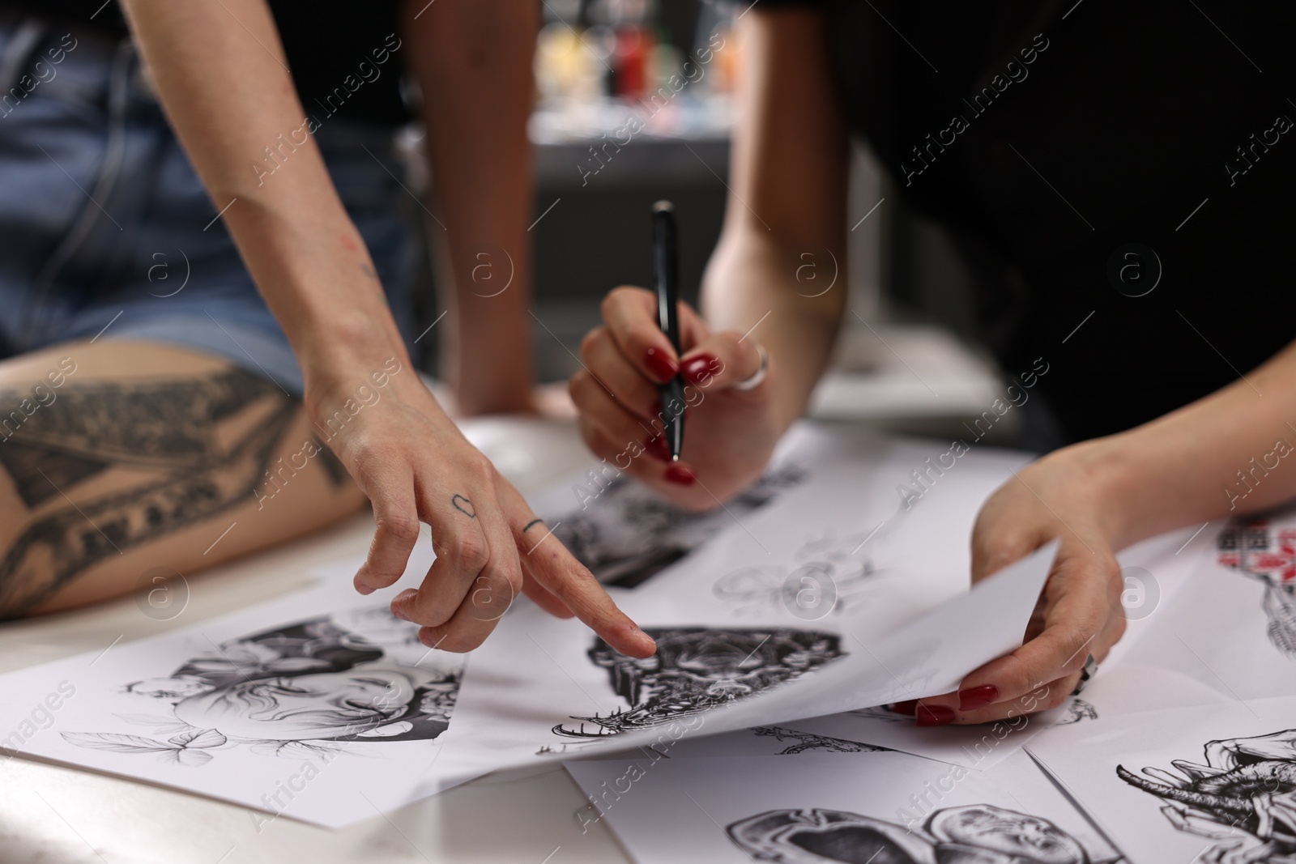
The paper with skull sketch @ (x=714, y=673) is how far from the camera?

That's 577 mm.

Say whether the black pen @ (x=667, y=320) is located less than 310 mm from the camera that shot this. Answer yes or no.

no

what is distance between the black pen @ (x=667, y=320) and the paper with skull sketch @ (x=714, y=673)

Estimated: 188 mm.

The surface at (x=390, y=551) from the surface at (x=31, y=217), distance?

About 406 mm apart.

Next, the distance between the surface at (x=68, y=101) and the surface at (x=82, y=402).

About 248 mm, straight-line.

Depth-wise, the surface at (x=82, y=402) or the surface at (x=31, y=217): which comes first?

The surface at (x=82, y=402) sits closer.

